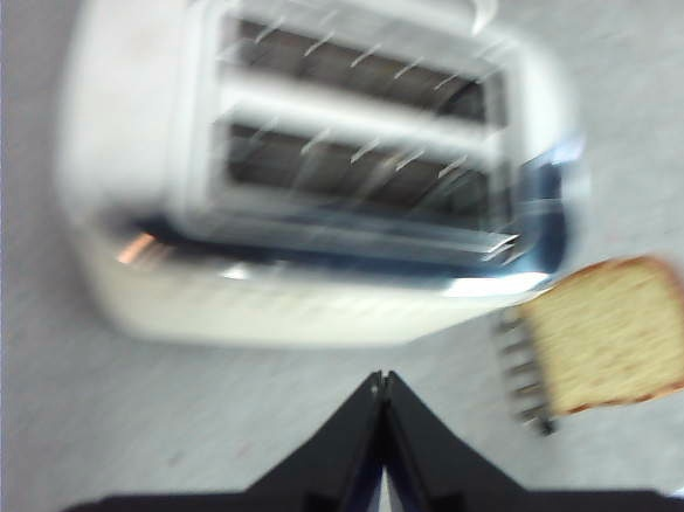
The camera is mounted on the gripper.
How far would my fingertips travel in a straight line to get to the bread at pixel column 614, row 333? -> Measured from the fingertips, the bread at pixel column 614, row 333 is 12.9 inches away.
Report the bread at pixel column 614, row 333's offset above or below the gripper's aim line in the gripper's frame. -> For the arm to point straight at the bread at pixel column 614, row 333, its up/down shift in the gripper frame is 4.3 inches down.
